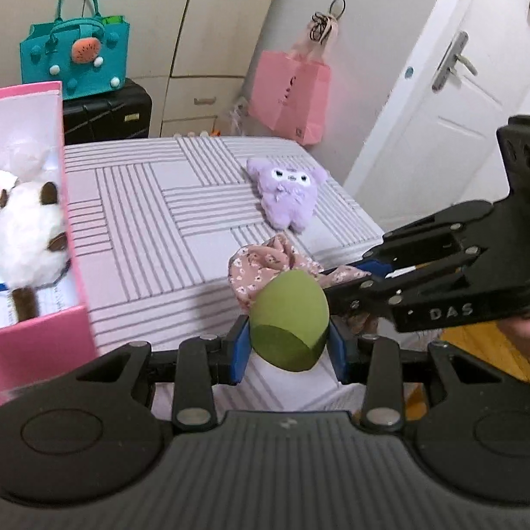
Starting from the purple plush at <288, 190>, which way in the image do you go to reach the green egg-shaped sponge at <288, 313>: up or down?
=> Down.
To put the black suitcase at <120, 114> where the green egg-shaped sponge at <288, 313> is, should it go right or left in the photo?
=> Right.
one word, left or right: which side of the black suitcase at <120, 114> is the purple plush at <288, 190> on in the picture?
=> Right.
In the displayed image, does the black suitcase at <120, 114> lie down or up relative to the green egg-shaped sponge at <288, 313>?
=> Up.
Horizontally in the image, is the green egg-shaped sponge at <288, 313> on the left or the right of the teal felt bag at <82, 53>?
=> Right.
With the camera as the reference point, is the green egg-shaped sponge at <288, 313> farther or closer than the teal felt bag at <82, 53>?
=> Closer.
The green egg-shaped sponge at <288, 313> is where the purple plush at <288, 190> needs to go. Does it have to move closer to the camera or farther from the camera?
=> Closer.
